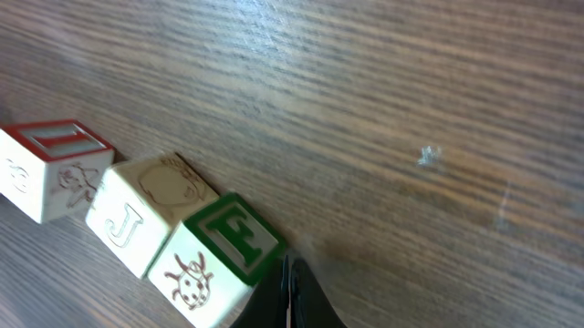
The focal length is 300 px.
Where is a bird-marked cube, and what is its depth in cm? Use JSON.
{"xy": [56, 155], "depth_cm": 11.6}
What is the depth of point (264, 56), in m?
0.100
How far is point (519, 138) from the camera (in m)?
0.079
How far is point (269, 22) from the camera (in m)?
0.097
